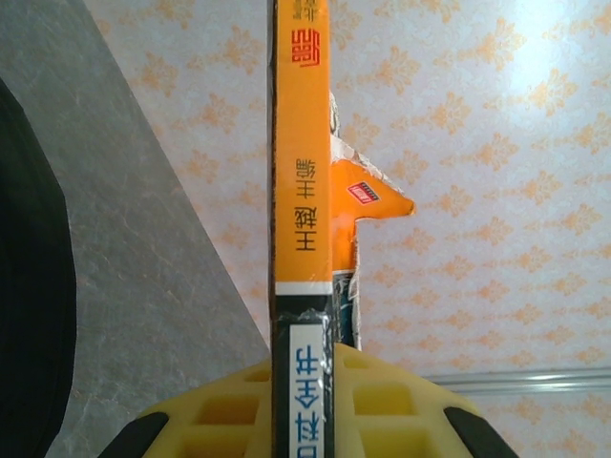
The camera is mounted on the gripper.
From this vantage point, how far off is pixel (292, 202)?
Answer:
about 6.0 centimeters
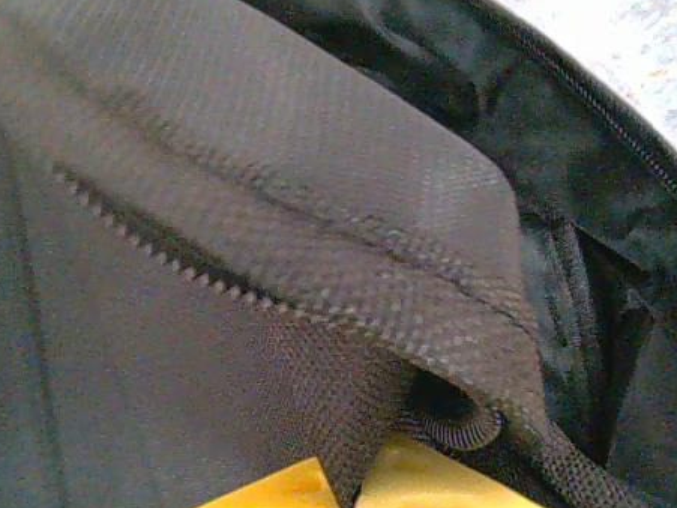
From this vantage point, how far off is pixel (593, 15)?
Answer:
about 25.1 centimeters
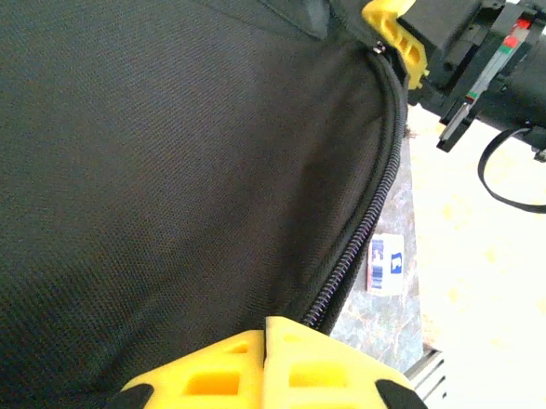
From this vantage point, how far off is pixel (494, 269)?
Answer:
about 58.0 centimeters
